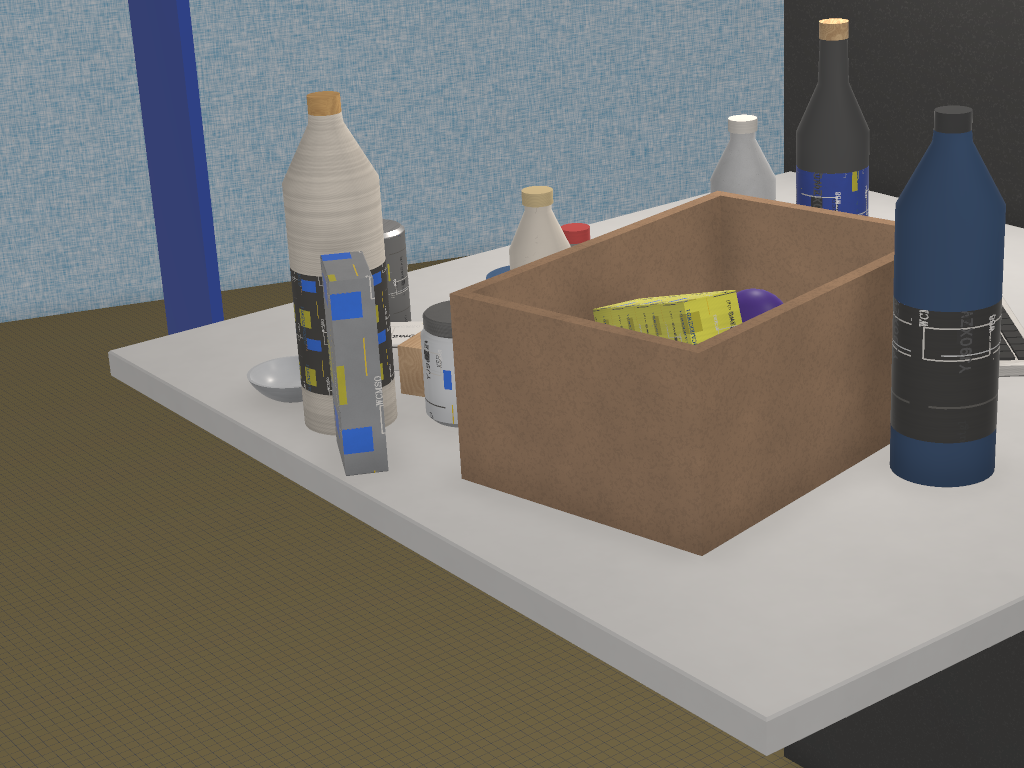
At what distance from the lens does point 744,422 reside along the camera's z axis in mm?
1511

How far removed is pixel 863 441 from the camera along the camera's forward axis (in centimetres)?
165.8

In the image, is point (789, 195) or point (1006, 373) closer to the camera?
point (1006, 373)

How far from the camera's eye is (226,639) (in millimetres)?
3355

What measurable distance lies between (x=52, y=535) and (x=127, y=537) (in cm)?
15.7

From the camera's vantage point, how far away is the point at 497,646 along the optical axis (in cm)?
328.2

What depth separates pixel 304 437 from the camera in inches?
69.97

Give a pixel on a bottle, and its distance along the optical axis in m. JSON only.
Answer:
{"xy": [332, 225], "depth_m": 1.704}

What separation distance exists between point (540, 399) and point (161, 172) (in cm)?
296.0

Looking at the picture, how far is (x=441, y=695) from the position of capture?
10.292 feet

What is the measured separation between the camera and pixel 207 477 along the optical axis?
4.033 meters

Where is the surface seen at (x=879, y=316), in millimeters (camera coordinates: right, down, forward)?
(314, -58, 1635)

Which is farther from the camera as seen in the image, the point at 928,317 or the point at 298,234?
the point at 298,234

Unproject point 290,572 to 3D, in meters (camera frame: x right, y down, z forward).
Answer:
(-0.416, 0.354, 3.591)

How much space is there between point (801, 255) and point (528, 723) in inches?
55.92

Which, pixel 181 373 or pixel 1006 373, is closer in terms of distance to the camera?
pixel 1006 373

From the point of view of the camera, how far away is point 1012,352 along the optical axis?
1.852 metres

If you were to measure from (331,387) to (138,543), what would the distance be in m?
2.086
